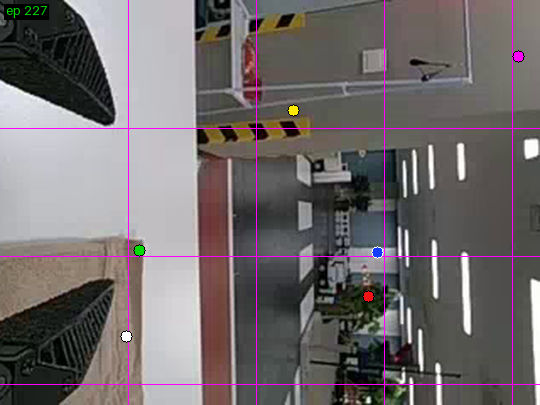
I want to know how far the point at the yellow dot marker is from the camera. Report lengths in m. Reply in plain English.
The point at the yellow dot marker is at a depth of 2.11 m.
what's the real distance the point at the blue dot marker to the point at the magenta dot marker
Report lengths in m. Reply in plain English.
The point at the blue dot marker and the point at the magenta dot marker sit about 12.20 m from each other.
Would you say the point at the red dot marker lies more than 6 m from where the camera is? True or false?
true
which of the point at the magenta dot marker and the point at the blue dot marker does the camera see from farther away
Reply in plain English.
Between the point at the magenta dot marker and the point at the blue dot marker, the greater distance from the camera belongs to the point at the blue dot marker.
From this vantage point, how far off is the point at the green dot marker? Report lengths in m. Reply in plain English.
The estimated depth of the point at the green dot marker from the camera is 0.39 m.
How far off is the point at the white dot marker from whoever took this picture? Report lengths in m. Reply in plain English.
The image puts the point at the white dot marker at a depth of 0.38 m.
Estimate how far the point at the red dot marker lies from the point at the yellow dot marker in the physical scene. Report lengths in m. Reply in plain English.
The distance from the point at the yellow dot marker to the point at the red dot marker is 7.82 m.
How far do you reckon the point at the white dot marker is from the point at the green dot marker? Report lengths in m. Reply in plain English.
The distance from the point at the white dot marker to the point at the green dot marker is 0.09 m.
